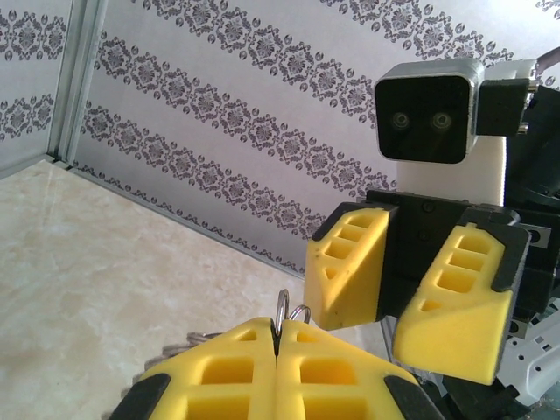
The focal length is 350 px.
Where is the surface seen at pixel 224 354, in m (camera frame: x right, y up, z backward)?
(-0.010, -0.030, -0.072)

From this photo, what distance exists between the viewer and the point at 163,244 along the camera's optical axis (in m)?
0.580

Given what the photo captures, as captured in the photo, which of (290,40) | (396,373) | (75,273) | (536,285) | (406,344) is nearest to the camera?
(396,373)

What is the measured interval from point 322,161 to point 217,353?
2.011ft

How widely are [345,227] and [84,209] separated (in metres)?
0.531

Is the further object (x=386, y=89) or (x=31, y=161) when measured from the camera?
(x=31, y=161)

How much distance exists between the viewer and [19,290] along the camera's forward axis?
1.313 feet

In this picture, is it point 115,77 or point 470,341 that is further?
point 115,77

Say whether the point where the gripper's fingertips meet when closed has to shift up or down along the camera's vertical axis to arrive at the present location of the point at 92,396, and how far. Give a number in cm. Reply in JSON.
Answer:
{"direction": "down", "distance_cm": 15.1}

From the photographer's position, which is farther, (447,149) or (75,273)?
(75,273)

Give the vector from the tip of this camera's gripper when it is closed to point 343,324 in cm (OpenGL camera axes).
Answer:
(2.7, -1.1, -4.6)

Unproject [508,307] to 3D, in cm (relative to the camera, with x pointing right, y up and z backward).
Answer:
(7.5, -3.0, -10.8)

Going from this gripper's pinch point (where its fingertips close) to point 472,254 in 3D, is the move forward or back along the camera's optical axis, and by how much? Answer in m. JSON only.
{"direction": "forward", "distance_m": 0.034}

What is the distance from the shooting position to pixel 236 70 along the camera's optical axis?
23.88 inches

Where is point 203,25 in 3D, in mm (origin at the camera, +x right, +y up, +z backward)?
(-120, 318, -581)

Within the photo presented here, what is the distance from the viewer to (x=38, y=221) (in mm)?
496

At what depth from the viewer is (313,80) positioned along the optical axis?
0.600 meters

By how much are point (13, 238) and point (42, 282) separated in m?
0.086

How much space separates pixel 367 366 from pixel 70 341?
411mm

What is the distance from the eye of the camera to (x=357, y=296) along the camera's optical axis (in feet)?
0.477

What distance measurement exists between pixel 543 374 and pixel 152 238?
56.6 centimetres

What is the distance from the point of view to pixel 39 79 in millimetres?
568

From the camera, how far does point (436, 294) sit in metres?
0.114

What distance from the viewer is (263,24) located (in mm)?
570

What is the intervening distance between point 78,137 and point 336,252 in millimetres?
708

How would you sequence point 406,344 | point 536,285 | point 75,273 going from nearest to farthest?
point 406,344 < point 536,285 < point 75,273

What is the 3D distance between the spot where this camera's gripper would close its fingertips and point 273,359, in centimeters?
2.4
